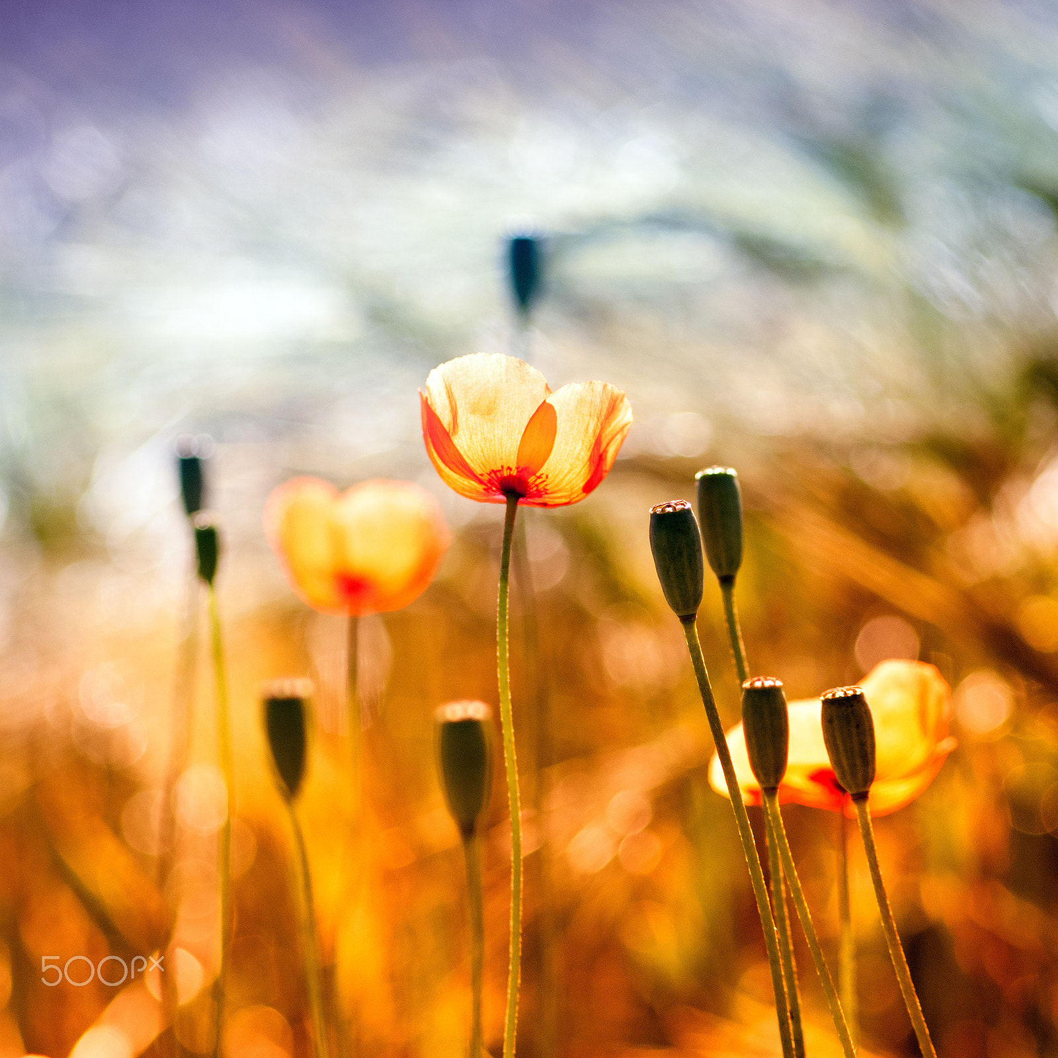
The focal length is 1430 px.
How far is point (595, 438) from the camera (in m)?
0.22
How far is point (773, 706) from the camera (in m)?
0.20
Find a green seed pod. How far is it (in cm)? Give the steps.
Position in the image: (465, 761)
Opposite edges: (463, 701), (469, 837)
Size in the image = sqrt((469 - 463)^2 + (837 - 701)^2) = 136 px
Actual size ≈ 2.1 cm
Depth = focal length * actual size / size in the image = 1430 * 2.1 / 136 = 22.1 cm
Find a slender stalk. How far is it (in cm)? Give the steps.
Position in the image: (846, 935)
Opposite edges: (842, 804), (853, 1037)
Size in the image = sqrt((853 - 842)^2 + (1037 - 804)^2) = 233 px
Actual size ≈ 3.6 cm
Depth = focal length * actual size / size in the image = 1430 * 3.6 / 233 = 22.1 cm
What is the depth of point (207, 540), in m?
0.26
